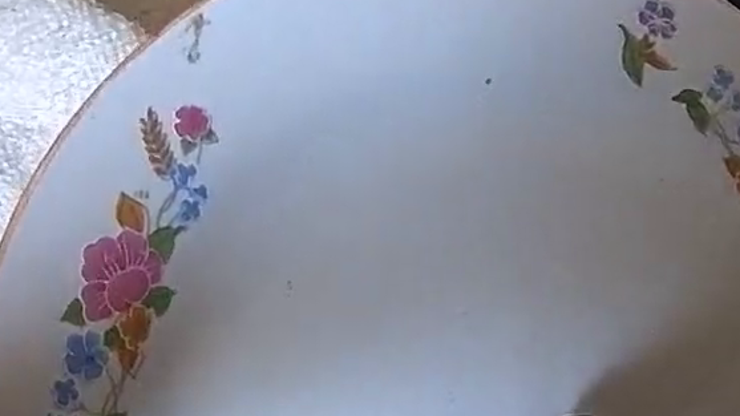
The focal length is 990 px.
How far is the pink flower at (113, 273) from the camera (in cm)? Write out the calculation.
Physical size ≈ 1.3 cm
Endpoints: (81, 294), (151, 249)
Size in the image = √((151 - 81)² + (294 - 249)²) = 83 px
Depth = focal length × physical size / size in the image = 990 × 1.3 / 83 = 15.5 cm
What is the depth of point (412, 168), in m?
0.161
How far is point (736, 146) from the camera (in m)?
0.161
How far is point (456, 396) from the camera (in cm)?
15.3
